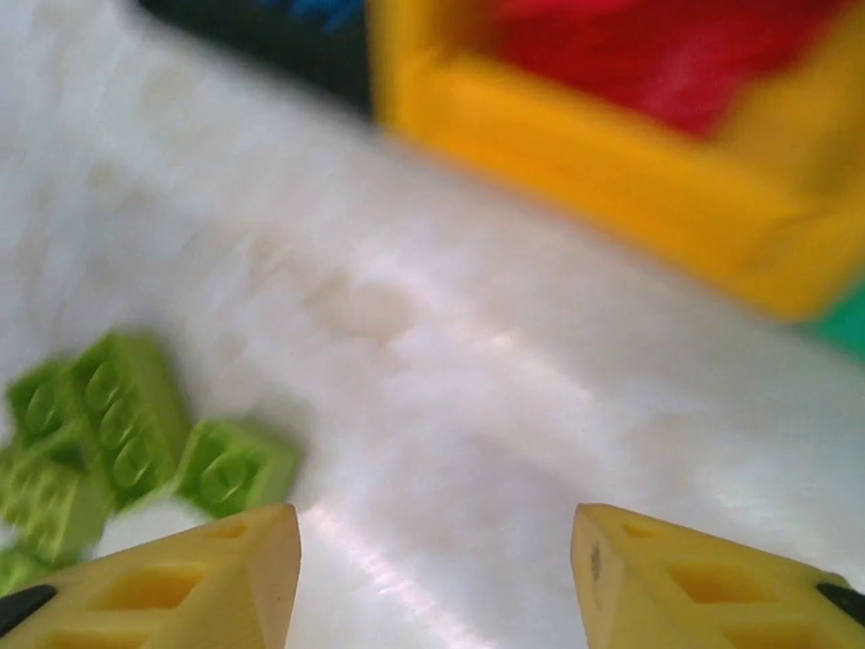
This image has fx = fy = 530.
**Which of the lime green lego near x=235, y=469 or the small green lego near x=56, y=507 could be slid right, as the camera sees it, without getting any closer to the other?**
The lime green lego

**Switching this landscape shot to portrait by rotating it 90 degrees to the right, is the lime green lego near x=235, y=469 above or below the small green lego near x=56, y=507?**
Below

